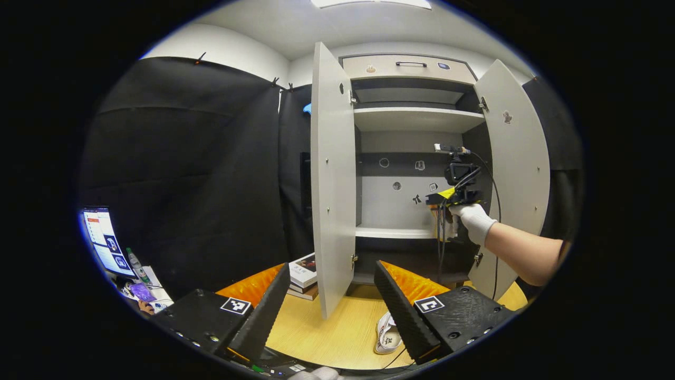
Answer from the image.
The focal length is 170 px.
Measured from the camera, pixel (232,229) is 72 centimetres away.
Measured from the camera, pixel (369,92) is 55 centimetres away.
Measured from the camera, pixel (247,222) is 80 centimetres away.
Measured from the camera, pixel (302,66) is 101 centimetres away.
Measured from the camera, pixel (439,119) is 45 centimetres away.
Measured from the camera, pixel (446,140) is 61 centimetres away.
